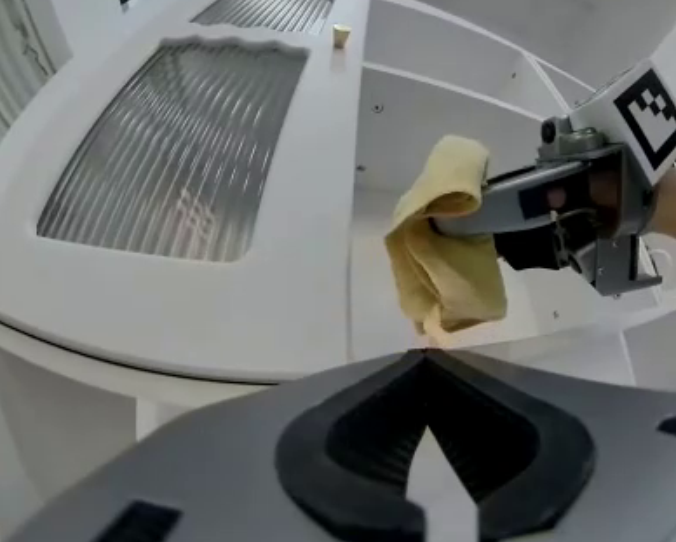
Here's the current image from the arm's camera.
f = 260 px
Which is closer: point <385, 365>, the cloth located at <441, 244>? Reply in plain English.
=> Of point <385, 365> and the cloth located at <441, 244>, the lower depth value goes to point <385, 365>.
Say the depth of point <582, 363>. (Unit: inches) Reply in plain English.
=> Point <582, 363> sits 15.7 inches from the camera.
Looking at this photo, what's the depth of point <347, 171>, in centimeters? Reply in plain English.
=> Point <347, 171> appears at a camera distance of 18.1 centimeters.
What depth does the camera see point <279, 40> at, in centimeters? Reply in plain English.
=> The estimated depth of point <279, 40> from the camera is 22.9 centimeters.
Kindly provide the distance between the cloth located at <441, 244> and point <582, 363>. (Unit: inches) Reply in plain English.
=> Taking depth into account, the cloth located at <441, 244> and point <582, 363> are 21.1 inches apart.
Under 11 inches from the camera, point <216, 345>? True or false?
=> True
